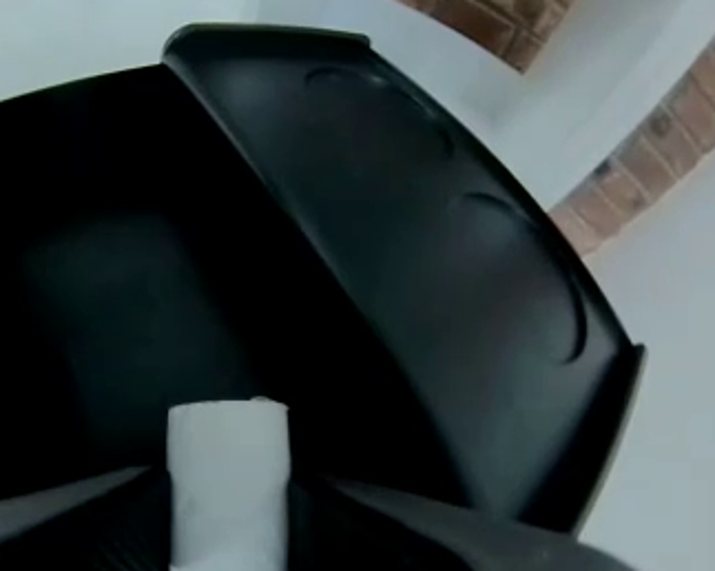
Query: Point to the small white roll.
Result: (x=231, y=501)
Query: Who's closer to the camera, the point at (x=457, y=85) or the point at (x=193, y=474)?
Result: The point at (x=193, y=474) is closest.
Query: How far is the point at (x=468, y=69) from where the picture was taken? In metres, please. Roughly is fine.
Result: Around 0.43 metres.
